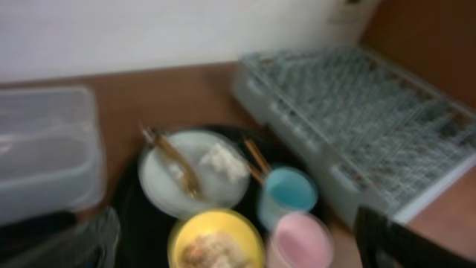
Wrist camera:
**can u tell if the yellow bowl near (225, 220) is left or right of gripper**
left

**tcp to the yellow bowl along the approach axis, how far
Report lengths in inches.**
7.8 inches

